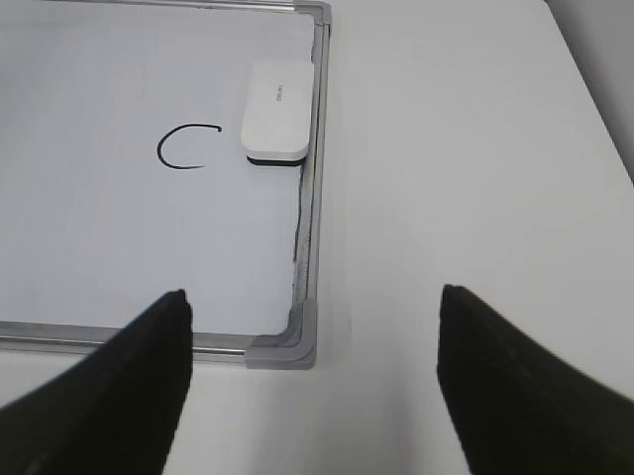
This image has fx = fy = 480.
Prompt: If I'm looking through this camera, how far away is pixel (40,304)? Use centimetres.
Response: 35.2 centimetres

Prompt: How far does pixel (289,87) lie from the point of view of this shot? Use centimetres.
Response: 47.2 centimetres

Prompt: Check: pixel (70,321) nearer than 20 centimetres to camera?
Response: No

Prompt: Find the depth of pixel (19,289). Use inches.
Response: 14.1 inches

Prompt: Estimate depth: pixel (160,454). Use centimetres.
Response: 9.9 centimetres

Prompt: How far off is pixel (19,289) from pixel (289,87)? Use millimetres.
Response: 285 millimetres

